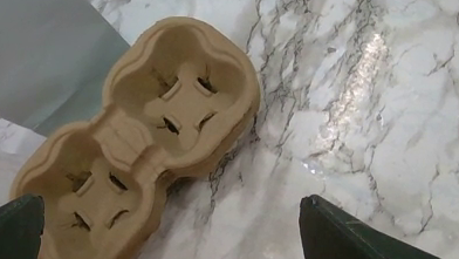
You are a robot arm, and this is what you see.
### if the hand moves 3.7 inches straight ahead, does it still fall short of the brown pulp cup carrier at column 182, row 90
yep

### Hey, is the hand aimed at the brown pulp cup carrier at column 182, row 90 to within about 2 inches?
nope

